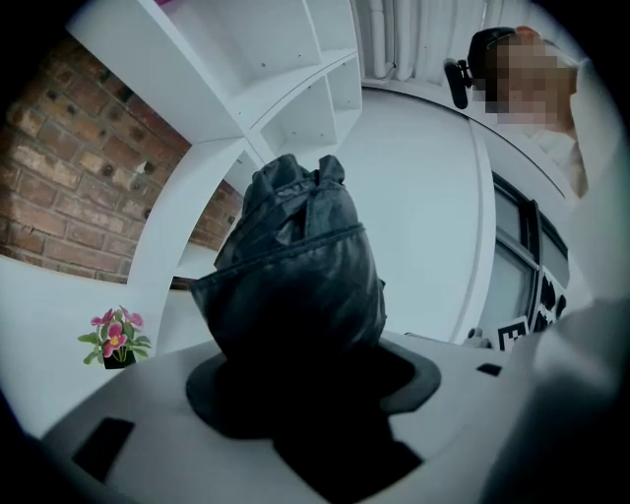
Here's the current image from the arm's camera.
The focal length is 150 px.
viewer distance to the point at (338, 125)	20.5 in
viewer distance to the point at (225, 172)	8.0 in
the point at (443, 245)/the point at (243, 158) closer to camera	the point at (243, 158)
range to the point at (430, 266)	19.8 in
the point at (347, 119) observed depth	20.5 in
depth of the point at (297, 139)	21.0 in
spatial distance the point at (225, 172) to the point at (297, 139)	19.2 in
